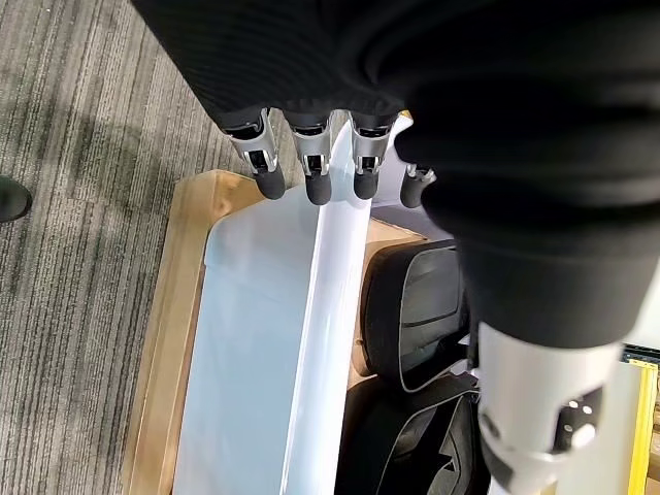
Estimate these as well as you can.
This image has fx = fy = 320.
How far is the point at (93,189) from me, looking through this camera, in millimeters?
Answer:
about 598 millimeters
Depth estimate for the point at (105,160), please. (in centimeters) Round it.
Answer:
about 61 centimeters
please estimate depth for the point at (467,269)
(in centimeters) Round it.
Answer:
about 7 centimeters
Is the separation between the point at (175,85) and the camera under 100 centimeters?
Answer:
yes
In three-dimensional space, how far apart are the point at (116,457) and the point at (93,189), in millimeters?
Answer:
about 509 millimeters
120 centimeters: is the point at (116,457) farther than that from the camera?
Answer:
no
